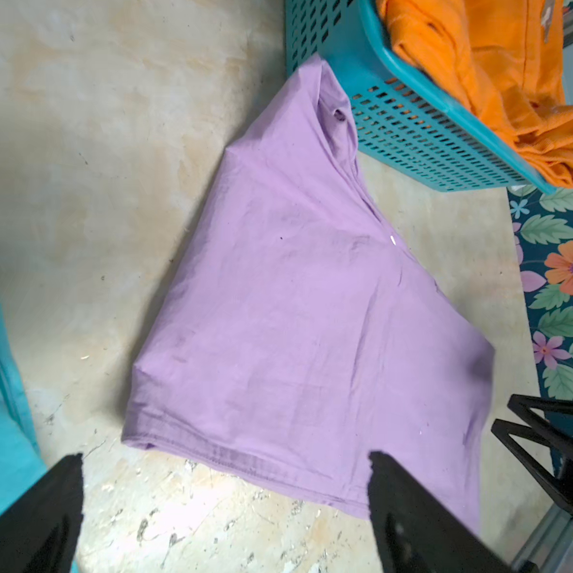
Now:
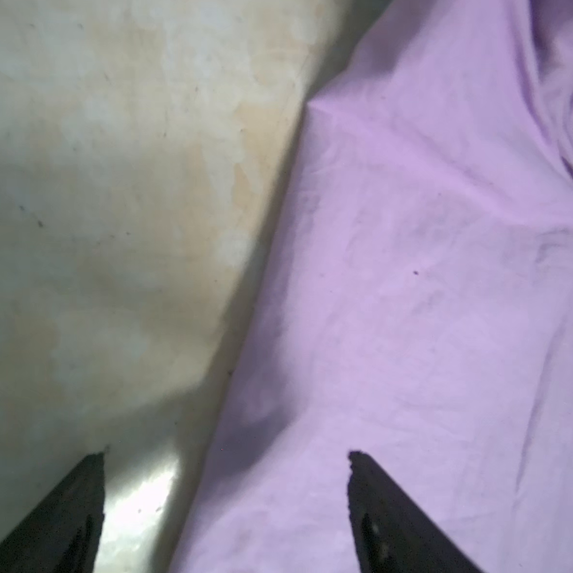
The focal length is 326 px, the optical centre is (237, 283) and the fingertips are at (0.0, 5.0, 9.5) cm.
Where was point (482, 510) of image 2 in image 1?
[325, 384]
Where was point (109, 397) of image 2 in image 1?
[107, 251]
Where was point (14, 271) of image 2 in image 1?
[72, 179]
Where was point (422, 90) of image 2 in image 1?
[275, 148]
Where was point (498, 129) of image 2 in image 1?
[317, 174]
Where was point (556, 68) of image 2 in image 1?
[339, 149]
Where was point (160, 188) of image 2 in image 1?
[142, 162]
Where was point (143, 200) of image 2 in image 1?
[134, 165]
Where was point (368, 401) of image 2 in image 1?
[254, 298]
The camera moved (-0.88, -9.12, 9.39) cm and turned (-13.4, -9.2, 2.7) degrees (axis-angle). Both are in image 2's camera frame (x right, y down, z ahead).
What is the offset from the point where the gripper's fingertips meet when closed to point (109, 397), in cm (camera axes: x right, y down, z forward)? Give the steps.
In image 1: (107, 251)
Lens distortion: small
Corrected for the turn = (107, 251) rotated by (13.4, 9.2, -2.7) degrees = (157, 179)
Parallax in y = 179 − 397 = -218 px
Pixels from centre = 179 − 283 = -104 px
Depth = (focal length × move down − pixels from centre × move ahead) / parallax = (326 × (-9.12) − (-104) × 9.39) / (-218) = (-2973.12 − (-976.56)) / (-218) = -1996.56 / (-218) = 9.2 cm
Right of the camera ≈ -3.6 cm
Down from the camera ≈ 3.0 cm
Offset = (right, down, depth) − fingertips = (-3.6, 3.0, 9.2) − (0.0, 5.0, 9.5) = (-3.6, -2.0, -0.3) cm
Is that point where the fingertips would close? no
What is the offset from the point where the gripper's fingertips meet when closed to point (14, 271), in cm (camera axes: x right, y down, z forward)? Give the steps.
In image 1: (72, 179)
Lens distortion: small
Corrected for the turn = (72, 179) rotated by (13.4, 9.2, -2.7) degrees = (114, 105)
Parallax in y = 105 − 271 = -166 px
Pixels from centre = 105 − 283 = -178 px
Depth = (focal length × move down − pixels from centre × move ahead) / parallax = (326 × (-9.12) − (-178) × 9.39) / (-166) = (-2973.12 − (-1671.42)) / (-166) = -1301.7 / (-166) = 7.8 cm
Right of the camera = (x − centre x) × depth / focal length = (14 − 237) × 7.8 / 326 = -5.3 cm
Down from the camera = (y − centre y) × depth / focal length = (271 − 283) × 7.8 / 326 = -0.3 cm
Offset = (right, down, depth) − fingertips = (-5.3, -0.3, 7.8) − (0.0, 5.0, 9.5) = (-5.3, -5.3, -1.7) cm
Is that point where the fingertips would close? no
